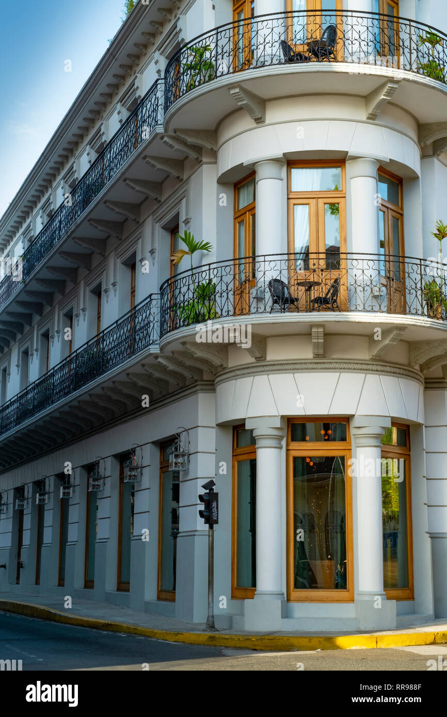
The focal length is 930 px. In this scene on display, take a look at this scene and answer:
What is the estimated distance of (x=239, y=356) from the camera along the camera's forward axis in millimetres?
15953

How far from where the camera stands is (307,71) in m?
14.9

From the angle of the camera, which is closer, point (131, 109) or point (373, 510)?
point (373, 510)

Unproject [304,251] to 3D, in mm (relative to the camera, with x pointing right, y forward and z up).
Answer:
(1379, 15719, 1808)

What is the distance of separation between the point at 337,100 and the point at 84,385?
383 inches

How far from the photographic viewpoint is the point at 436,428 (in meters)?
16.9

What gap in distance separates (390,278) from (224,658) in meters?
6.77

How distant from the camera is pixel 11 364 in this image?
115ft

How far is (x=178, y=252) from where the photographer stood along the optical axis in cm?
1698

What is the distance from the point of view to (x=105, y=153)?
21609 mm

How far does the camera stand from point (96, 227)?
73.0ft

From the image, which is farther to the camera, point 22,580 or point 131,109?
point 22,580

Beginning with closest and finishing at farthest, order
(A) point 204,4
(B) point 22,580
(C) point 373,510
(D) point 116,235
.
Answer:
1. (C) point 373,510
2. (A) point 204,4
3. (D) point 116,235
4. (B) point 22,580

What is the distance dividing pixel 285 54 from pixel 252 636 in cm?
926

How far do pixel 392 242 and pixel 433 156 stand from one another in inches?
79.1

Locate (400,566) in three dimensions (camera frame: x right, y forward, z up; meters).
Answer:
(3.02, 15.77, -3.54)

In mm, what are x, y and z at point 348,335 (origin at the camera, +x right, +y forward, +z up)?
(2043, 15188, 385)

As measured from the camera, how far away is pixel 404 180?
16.9m

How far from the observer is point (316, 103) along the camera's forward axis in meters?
15.6

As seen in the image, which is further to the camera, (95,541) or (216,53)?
(95,541)

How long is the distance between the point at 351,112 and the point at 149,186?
5658 mm

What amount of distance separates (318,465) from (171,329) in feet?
11.6

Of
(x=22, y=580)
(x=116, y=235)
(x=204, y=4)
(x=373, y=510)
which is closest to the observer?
(x=373, y=510)
